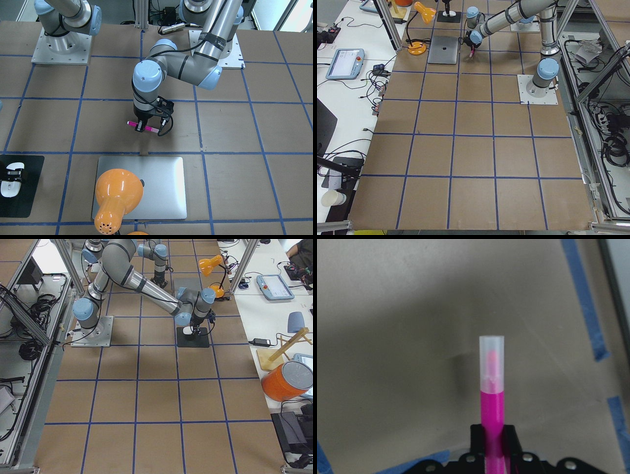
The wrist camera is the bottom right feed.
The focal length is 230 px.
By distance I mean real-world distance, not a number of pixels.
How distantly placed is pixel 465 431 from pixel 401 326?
89 mm

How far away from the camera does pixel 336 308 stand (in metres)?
0.152

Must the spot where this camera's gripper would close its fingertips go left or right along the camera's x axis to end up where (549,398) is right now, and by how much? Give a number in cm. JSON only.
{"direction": "right", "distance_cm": 4.1}

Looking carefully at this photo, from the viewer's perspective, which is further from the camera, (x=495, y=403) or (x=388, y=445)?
(x=388, y=445)

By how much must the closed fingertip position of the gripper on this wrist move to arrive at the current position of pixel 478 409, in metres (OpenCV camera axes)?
(-0.010, -0.019, 0.007)

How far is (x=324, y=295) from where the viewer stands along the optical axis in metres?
0.150

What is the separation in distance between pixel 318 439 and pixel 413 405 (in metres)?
0.080

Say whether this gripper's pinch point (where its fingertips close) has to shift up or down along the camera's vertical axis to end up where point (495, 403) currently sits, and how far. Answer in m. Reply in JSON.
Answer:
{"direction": "up", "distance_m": 0.029}

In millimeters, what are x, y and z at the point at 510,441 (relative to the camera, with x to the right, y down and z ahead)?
(21, 51, 134)

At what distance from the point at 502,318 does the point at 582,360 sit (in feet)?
0.208

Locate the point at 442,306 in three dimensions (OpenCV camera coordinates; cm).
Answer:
(-2.2, -3.3, 15.3)

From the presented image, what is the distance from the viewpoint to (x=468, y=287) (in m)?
0.150

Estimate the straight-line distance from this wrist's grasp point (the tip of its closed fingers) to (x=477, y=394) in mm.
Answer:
33

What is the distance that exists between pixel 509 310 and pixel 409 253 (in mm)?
76

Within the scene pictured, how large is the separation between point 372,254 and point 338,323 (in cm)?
5.2

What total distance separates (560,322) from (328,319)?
157 millimetres

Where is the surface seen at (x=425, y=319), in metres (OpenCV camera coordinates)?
(-0.034, -0.025, 0.153)

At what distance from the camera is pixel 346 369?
159 millimetres

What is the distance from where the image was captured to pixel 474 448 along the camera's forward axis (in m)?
0.125

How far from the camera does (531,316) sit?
0.153 m

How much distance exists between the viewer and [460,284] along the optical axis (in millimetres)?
150

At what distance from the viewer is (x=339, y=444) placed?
0.171 m

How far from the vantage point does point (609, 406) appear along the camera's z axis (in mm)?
163
